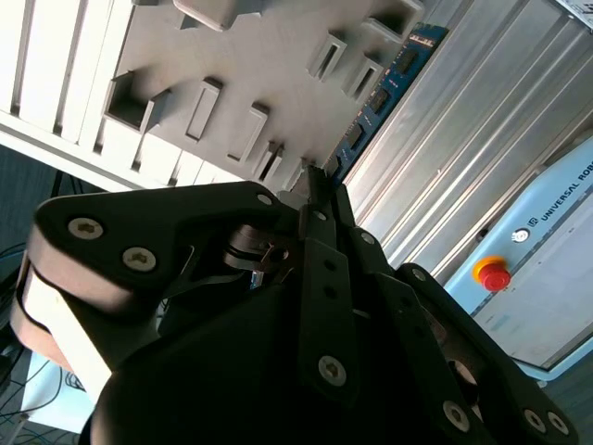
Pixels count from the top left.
Is the ram near (384, 93) farther from the camera than the round red button near (491, 274), or is it the other way around?
the round red button
distance from camera to the holder plate near (270, 56)? Use centimetres.
It's about 31.5cm away.
What depth does the camera see the light blue teach pendant near (556, 279) at? Use centimetres.
It's about 41.1cm away.
From where this photo was taken, how far away is pixel (585, 291)? Use centimetres.
It's about 42.6cm away.
Tell me the distance from the camera to pixel (432, 280). Use centimetres.
It's about 12.6cm away.
Is pixel (368, 382) or pixel (469, 157) the nearer one?
pixel (368, 382)
What's the distance from my viewpoint to pixel (15, 34)? Use centimetres.
Depth: 31.3cm.
